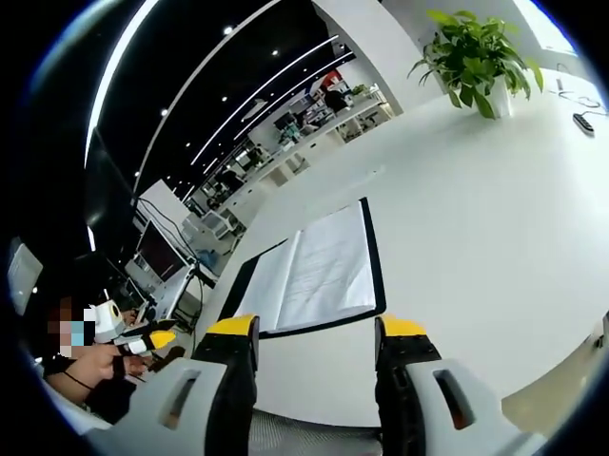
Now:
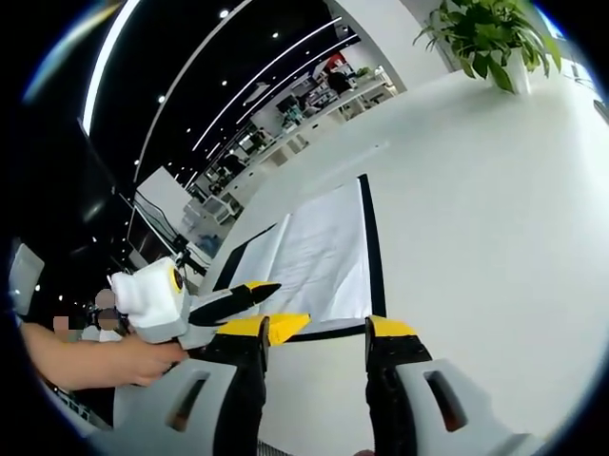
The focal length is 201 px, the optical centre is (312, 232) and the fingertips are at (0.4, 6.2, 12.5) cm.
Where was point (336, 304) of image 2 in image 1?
[348, 297]
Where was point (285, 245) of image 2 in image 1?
[299, 257]
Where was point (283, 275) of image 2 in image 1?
[300, 281]
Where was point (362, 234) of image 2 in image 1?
[365, 246]
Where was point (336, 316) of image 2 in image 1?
[349, 305]
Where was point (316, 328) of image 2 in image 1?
[332, 317]
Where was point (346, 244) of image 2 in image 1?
[354, 254]
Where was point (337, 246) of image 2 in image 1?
[346, 256]
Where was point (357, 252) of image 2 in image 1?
[362, 260]
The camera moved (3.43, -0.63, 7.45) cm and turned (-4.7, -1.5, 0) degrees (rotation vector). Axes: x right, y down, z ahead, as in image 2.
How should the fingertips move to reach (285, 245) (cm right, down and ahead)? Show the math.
Same point in image 1: (299, 257)
Lens distortion: small
With the camera's turn undone = (299, 257) rotated by (4.7, 1.5, 0) degrees = (304, 240)
Disparity in x = 304 - 285 = 19 px
Pixels from centre = 304 - 312 = -8 px
Depth = (focal length * move right - pixels from centre * move ahead) / disparity = (201 * 3.43 - (-8) * 7.45) / 19 = (689.43 - (-59.6)) / 19 = 749.03 / 19 = 39.4 cm
Right of the camera = (x - centre x) * depth / focal length = (285 - 312) * 39.4 / 201 = -5.3 cm
Down from the camera = (y - centre y) * depth / focal length = (245 - 232) * 39.4 / 201 = 2.5 cm
From the fingertips = (right, down, depth) - fingertips = (-5.3, 2.5, 39.4) - (0.4, 6.2, 12.5) = (-5.7, -3.7, 26.9) cm
If I closed now, would that point be between the fingertips? no
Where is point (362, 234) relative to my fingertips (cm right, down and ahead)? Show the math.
Same point in image 1: (365, 246)
Lens distortion: small
With the camera's turn undone = (365, 246) rotated by (4.7, 1.5, 0) degrees = (371, 230)
Disparity in x = 371 - 362 = 9 px, too small to triangulate
Estimated depth ≈ 27.1 cm
Right of the camera = (x - centre x) * depth / focal length = (362 - 312) * 27.1 / 201 = 6.7 cm
Down from the camera = (y - centre y) * depth / focal length = (234 - 232) * 27.1 / 201 = 0.3 cm
From the fingertips = (right, down, depth) - fingertips = (6.7, 0.3, 27.1) - (0.4, 6.2, 12.5) = (6.3, -5.9, 14.6) cm
If I closed now, would that point be between the fingertips? no
